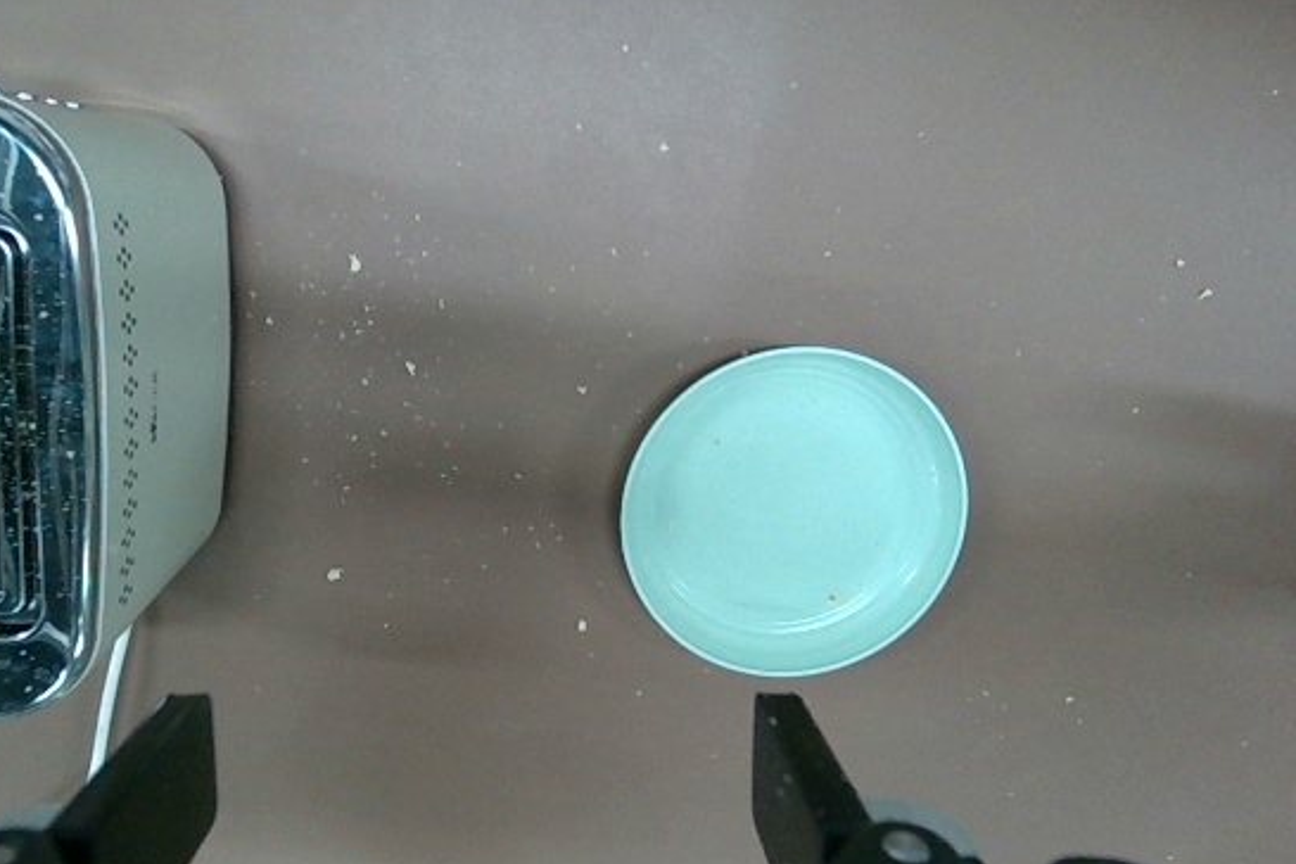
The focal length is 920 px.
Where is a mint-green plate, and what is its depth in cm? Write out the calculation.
Pixel: (798, 492)
Opposite edges: (623, 511), (967, 511)
Span in the image = 967 - 623 = 344 px
Real span ≈ 19.9 cm
Depth = focal length × real span / span in the image = 920 × 19.9 / 344 = 53.2 cm
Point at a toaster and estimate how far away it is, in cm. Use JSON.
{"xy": [17, 250], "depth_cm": 32.5}
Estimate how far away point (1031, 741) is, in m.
0.582
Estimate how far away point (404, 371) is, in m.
0.524
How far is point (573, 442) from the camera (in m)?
0.534
